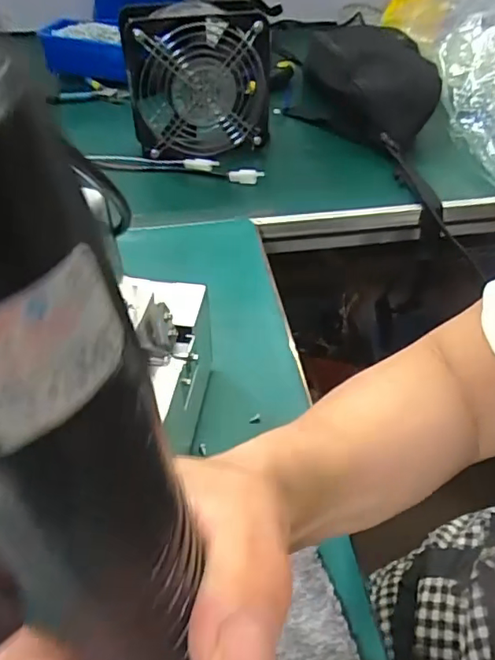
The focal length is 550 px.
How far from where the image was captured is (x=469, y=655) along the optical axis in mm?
378

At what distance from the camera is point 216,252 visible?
0.496 meters

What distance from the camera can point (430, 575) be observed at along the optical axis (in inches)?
18.17

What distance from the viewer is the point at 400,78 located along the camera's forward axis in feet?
2.149

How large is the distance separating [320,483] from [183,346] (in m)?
0.148

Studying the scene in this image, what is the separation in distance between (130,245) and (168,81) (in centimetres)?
21.3

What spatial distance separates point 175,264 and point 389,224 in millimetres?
245

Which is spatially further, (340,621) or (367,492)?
(340,621)

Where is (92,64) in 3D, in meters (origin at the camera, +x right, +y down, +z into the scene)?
(-0.223, -0.384, 0.815)

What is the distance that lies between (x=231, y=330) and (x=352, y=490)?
23.5cm

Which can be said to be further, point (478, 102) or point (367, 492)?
point (478, 102)

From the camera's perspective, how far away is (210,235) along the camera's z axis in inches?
20.24

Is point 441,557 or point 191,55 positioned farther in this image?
point 191,55

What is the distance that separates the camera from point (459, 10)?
0.690 meters

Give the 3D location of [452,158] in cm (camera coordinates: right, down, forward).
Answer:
(24.2, -20.1, 63.3)

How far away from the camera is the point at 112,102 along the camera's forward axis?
77.2cm

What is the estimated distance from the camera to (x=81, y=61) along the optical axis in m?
0.817

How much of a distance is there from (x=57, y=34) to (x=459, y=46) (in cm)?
55.2

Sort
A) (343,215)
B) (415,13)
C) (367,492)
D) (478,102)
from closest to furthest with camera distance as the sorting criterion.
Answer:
(367,492), (343,215), (478,102), (415,13)

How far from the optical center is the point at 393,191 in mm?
594

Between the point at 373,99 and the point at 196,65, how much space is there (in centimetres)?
20.8

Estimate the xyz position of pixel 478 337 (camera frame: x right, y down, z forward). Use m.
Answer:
(0.133, 0.004, 0.306)

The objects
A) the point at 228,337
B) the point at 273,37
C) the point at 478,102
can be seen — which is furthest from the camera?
the point at 273,37
